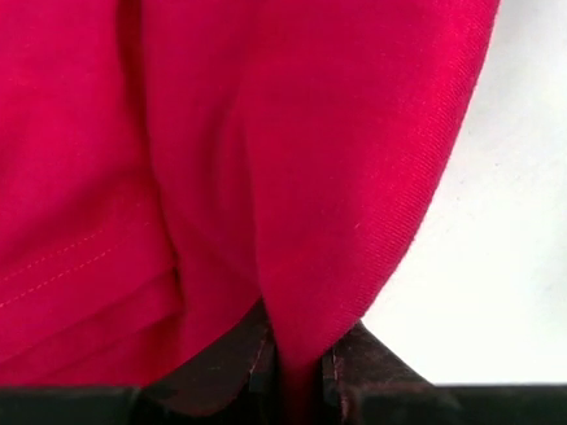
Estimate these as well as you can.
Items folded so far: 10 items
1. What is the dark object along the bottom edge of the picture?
The gripper's jaws
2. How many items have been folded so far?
10 items
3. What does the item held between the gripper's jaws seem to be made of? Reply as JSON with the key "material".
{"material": "fabric"}
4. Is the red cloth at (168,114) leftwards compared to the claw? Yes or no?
yes
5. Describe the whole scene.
A dark gripper at the bottom of the view is pinching a piece of bright red cloth. The cloth hangs in folds, with a stitched hem showing on the left. A plain white surface is visible on the right.
